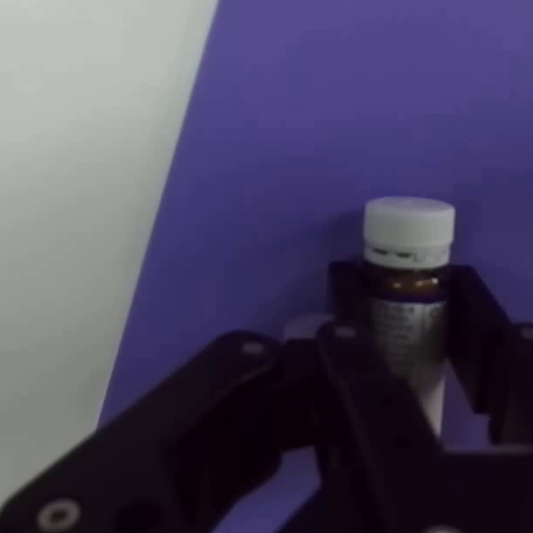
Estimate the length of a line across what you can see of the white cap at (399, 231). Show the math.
Actual size ≈ 2.2 cm
Edges: (363, 230), (454, 235)
Size in pixels = √((454 − 363)² + (235 − 230)²) = 91 px
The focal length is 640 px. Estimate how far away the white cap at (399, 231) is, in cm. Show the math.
Distance = focal length × actual size ÷ size in pixels = 640 × 2.2 ÷ 91 = 15.5 cm
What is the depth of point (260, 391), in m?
0.113
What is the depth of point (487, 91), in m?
0.168
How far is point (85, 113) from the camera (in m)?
0.175
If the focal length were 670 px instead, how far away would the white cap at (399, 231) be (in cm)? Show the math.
Distance = focal length × actual size ÷ size in pixels = 670 × 2.2 ÷ 91 = 16.2 cm
